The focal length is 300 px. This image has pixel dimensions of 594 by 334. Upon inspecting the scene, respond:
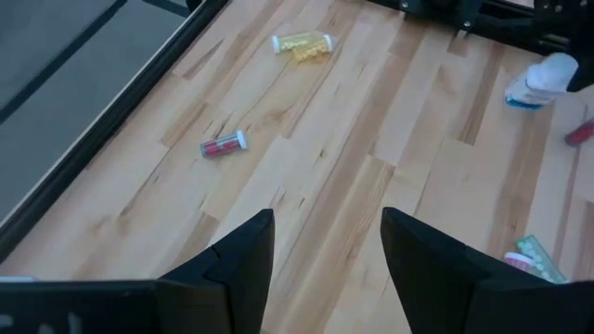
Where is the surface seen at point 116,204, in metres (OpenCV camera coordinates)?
(-0.255, 0.048, 0.414)

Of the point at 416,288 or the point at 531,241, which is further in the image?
the point at 531,241

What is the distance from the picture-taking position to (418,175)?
0.415 metres

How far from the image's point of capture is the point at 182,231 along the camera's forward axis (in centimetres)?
39.6

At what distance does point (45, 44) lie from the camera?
1688 millimetres

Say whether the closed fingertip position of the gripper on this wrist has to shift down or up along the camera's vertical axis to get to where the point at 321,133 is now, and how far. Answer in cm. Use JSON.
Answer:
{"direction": "up", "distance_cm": 7.4}

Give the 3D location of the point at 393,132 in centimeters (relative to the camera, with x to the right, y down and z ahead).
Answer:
(13.7, -5.6, 44.3)

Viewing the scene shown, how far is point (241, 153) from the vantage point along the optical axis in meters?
0.439

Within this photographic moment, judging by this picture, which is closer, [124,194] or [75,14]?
[124,194]

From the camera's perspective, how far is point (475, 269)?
2.44 inches

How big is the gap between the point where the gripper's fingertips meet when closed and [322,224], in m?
0.289

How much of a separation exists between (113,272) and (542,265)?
1.694 ft

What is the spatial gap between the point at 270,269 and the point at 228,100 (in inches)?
16.51

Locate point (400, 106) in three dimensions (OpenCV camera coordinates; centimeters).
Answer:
(15.4, -9.8, 46.1)

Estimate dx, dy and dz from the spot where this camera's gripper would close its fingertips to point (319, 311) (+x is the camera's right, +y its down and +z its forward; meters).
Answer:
(0.013, 0.147, 0.243)

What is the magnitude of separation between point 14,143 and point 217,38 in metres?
1.541

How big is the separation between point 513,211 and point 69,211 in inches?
23.61

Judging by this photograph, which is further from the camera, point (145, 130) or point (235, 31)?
point (235, 31)

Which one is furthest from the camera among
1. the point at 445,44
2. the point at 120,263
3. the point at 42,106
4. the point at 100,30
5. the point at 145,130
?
the point at 100,30

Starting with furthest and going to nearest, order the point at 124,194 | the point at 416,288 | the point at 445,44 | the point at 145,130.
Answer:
the point at 445,44 → the point at 145,130 → the point at 124,194 → the point at 416,288

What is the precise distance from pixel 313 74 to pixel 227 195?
239 mm

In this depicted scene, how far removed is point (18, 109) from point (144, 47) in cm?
69.7

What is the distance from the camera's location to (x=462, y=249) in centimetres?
7.3

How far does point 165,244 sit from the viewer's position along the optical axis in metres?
0.390

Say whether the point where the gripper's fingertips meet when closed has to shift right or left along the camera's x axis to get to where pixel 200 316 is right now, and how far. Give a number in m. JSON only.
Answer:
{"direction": "left", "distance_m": 0.026}

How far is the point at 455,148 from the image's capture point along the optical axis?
0.429m

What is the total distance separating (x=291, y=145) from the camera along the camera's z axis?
1.446 ft
